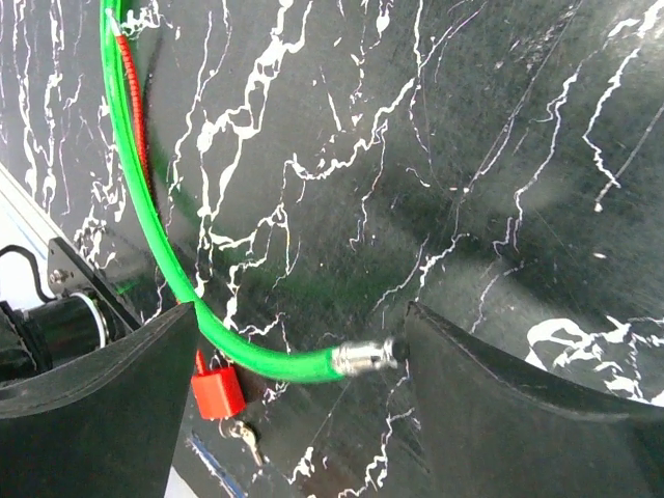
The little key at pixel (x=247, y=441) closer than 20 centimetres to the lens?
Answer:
No
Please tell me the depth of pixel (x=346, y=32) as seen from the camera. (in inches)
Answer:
Its depth is about 8.0 inches.
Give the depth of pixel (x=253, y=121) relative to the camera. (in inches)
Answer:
It's roughly 9.8 inches from the lens.
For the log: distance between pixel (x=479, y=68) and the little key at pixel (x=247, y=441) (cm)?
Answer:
Roughly 28.2 centimetres.
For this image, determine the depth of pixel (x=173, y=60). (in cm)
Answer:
It's roughly 27.4 centimetres from the lens.
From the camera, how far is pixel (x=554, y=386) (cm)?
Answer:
8.2 centimetres.
